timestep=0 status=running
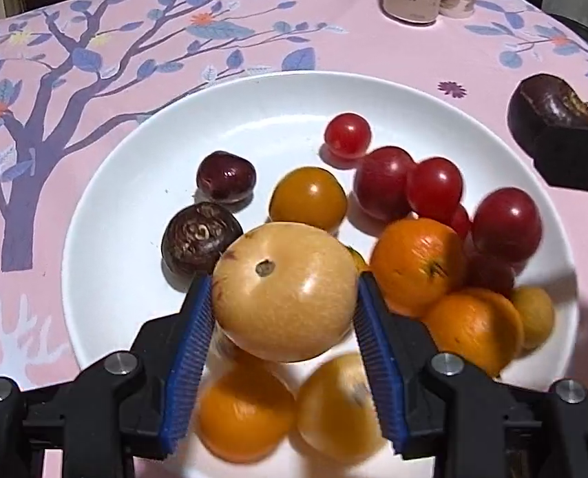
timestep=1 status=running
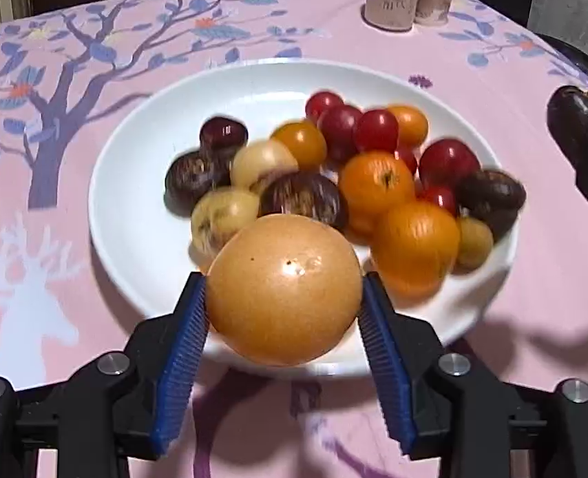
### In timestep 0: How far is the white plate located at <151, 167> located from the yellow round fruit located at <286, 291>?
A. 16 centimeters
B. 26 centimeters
A

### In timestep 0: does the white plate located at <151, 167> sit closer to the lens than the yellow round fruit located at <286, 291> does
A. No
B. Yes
A

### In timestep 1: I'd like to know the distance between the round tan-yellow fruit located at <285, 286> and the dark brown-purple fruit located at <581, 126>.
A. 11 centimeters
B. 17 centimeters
A

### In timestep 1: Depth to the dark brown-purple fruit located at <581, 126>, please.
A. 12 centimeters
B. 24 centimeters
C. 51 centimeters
A

